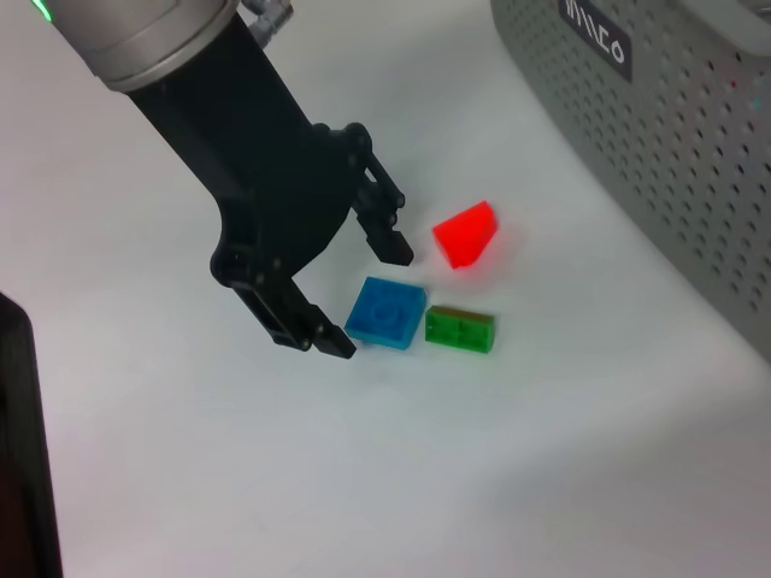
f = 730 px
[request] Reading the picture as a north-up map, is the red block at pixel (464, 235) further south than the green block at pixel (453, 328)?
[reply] no
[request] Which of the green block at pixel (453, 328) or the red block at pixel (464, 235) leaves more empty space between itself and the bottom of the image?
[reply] the red block
